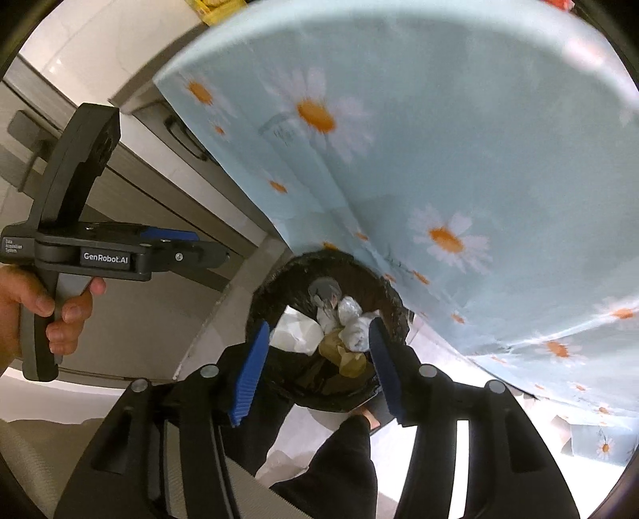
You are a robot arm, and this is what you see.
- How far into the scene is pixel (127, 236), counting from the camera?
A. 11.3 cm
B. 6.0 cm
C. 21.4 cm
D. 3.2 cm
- A
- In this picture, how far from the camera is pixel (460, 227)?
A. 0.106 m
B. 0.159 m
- A
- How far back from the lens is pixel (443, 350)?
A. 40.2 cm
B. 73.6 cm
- B
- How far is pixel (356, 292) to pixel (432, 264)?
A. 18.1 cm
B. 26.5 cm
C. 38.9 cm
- B
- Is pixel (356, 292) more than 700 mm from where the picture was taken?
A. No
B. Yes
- A
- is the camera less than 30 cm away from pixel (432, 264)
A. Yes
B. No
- A
